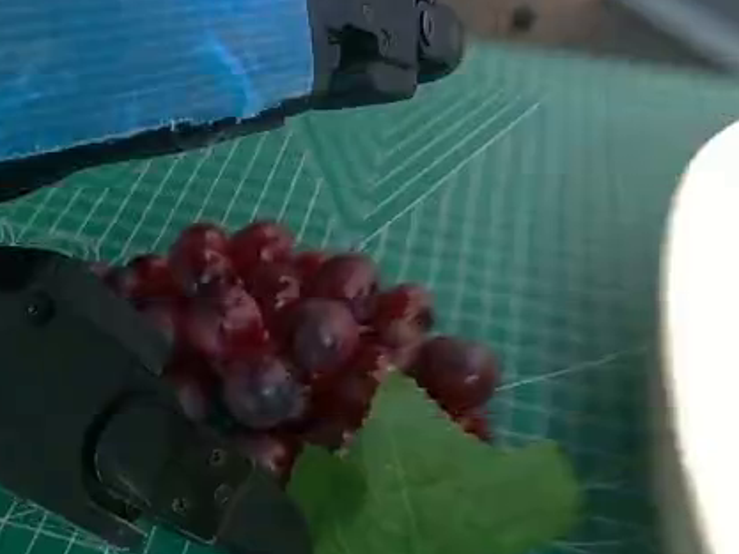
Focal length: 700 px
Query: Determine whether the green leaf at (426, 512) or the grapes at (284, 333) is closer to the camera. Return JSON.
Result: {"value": "green leaf"}
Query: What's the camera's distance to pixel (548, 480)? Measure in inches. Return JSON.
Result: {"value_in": 5.4}
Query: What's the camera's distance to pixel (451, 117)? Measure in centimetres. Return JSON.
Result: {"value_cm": 30.8}
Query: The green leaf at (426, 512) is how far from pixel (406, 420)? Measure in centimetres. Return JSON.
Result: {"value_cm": 1.9}
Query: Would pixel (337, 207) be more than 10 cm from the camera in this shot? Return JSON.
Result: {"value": true}
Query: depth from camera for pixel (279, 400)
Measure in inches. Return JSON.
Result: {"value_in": 5.8}
